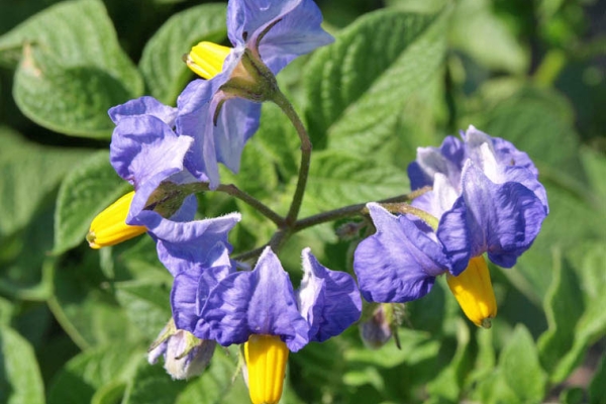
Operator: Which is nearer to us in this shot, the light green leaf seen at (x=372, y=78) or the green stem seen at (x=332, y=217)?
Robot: The green stem is nearer the lens.
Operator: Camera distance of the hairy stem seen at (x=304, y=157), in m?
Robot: It's roughly 0.156 meters from the lens.
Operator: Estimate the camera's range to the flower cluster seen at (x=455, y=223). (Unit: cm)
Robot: The flower cluster seen at (x=455, y=223) sits about 14.1 centimeters away.
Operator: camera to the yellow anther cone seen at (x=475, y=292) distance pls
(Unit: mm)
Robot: Close to 146 millimeters.
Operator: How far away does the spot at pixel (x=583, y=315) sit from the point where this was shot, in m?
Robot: I'd estimate 0.198 meters.
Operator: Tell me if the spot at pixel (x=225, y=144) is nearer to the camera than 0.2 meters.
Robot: Yes
